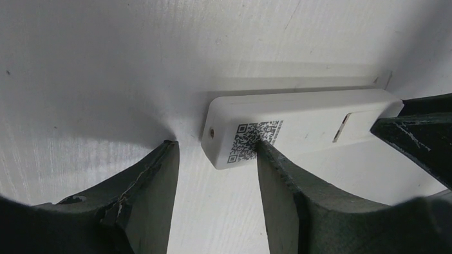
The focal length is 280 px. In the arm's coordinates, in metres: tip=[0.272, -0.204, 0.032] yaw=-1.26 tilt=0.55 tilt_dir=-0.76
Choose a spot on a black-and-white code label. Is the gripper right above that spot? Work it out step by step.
Black-and-white code label: pixel (253, 132)
Spot straight below the gripper: (217, 147)
Error right in the picture ~ 0.016 m
Error up in the picture ~ 0.011 m
Picture right, in the arm's axes = (cos(yaw), sin(yaw)) = (cos(-1.26), sin(-1.26)) = (0.306, -0.952)
Picture up, in the arm's axes = (-sin(yaw), cos(yaw)) = (0.952, 0.306)
Move = error right * picture right + error up * picture up = 0.016 * (0.306, -0.952) + 0.011 * (0.952, 0.306) = (0.015, -0.012) m
New position = tip + move = (0.272, -0.204) + (0.015, -0.012) = (0.287, -0.216) m
Length of the move = sqrt(0.015**2 + (-0.012)**2) = 0.019 m
Lined up (within 0.02 m)? 0.019 < 0.02, so yes
